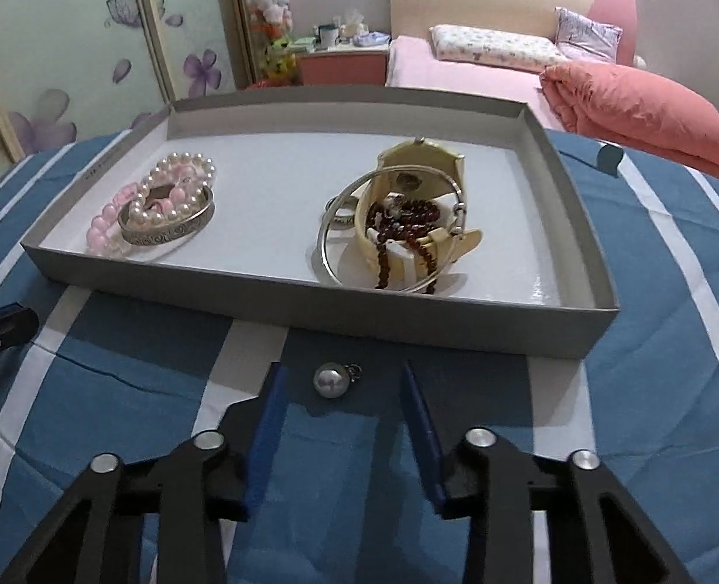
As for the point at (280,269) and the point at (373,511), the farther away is the point at (280,269).
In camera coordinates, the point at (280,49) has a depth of 157.8 cm.
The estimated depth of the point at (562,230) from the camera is 16.9 cm.
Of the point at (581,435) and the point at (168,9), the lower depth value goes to the point at (581,435).
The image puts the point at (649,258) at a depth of 17.2 cm.
